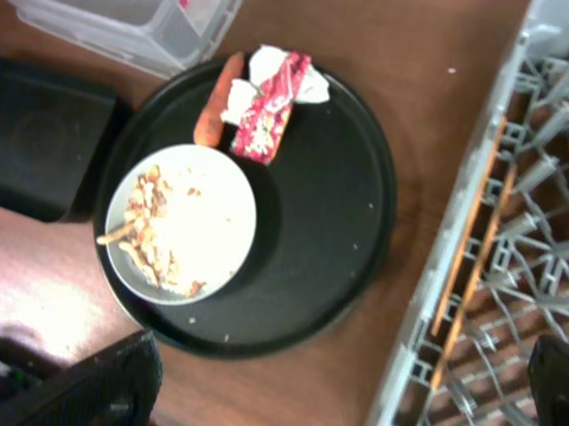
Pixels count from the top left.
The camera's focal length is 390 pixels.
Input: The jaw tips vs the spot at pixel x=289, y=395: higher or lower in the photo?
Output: higher
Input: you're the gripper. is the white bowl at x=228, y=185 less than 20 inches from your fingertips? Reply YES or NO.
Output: YES
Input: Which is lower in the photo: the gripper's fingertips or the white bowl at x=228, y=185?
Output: the gripper's fingertips
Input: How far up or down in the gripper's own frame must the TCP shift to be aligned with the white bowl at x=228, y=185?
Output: down: 3.5 inches
